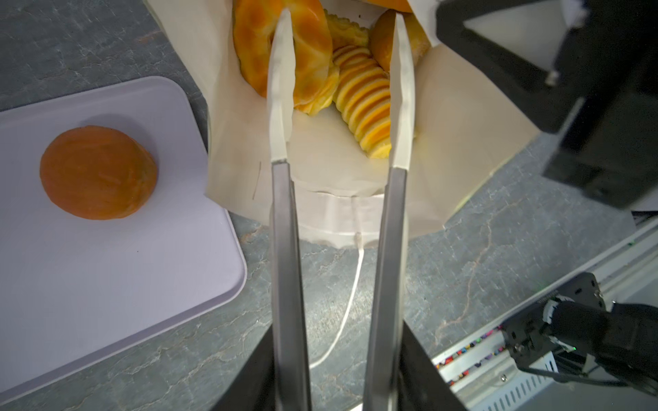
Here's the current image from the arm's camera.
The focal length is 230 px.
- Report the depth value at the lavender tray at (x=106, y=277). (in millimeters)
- about 262 mm
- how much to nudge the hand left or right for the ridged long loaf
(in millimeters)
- 37 mm right
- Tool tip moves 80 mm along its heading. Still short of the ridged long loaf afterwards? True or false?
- true
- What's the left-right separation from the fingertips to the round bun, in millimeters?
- 54 mm right
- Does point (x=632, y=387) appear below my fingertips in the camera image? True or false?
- true
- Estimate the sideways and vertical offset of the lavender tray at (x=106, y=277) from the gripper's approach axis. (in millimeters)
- 255 mm left and 101 mm down
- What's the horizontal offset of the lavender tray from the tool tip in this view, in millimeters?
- 255 mm left
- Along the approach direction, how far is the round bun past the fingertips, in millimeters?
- about 228 mm
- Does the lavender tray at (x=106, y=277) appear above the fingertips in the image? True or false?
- true
